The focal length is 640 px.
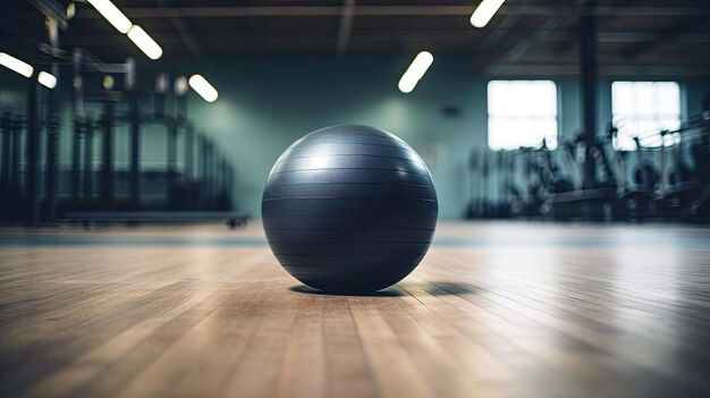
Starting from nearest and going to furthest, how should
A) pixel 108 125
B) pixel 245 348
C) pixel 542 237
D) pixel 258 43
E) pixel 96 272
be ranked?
pixel 245 348 < pixel 96 272 < pixel 542 237 < pixel 108 125 < pixel 258 43

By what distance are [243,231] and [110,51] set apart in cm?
810

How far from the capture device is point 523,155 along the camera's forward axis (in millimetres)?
14305

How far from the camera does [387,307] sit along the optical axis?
1.47 metres

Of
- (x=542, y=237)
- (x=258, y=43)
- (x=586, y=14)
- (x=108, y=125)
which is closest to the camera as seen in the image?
(x=542, y=237)

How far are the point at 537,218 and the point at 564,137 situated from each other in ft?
7.45

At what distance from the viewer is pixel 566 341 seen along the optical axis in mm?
1050

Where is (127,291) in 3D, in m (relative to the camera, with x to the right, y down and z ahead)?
(-0.62, 0.25, 1.75)

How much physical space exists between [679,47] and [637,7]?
11.4ft

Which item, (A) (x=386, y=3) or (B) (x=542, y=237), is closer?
(B) (x=542, y=237)

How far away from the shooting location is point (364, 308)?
145cm

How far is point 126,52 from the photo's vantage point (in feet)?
44.3

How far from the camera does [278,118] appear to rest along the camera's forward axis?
45.9 feet

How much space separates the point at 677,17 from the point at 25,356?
13.0 metres

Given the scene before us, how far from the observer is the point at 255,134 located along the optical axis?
13953 mm

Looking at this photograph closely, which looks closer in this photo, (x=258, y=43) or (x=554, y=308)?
(x=554, y=308)

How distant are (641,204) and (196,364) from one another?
8523 millimetres

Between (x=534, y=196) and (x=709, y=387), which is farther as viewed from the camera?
(x=534, y=196)

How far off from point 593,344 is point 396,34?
11835mm

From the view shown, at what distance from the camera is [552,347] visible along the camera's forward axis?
3.29 feet

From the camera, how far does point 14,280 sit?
6.61 feet

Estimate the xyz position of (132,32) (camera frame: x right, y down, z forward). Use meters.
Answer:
(-3.40, -2.55, 9.81)

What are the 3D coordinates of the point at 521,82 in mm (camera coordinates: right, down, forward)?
(3759, -2643, 14539)
